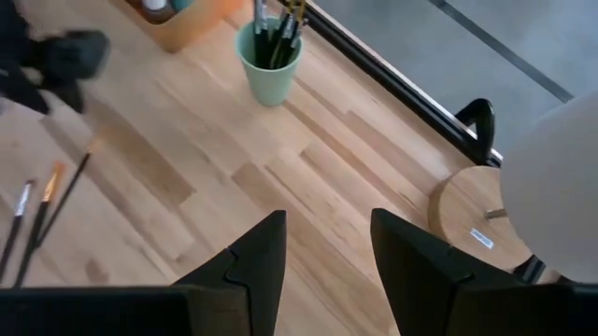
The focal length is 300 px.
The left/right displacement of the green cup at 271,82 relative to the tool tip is two inches left.
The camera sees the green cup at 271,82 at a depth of fifteen inches.
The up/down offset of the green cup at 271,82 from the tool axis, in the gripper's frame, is one inch up.
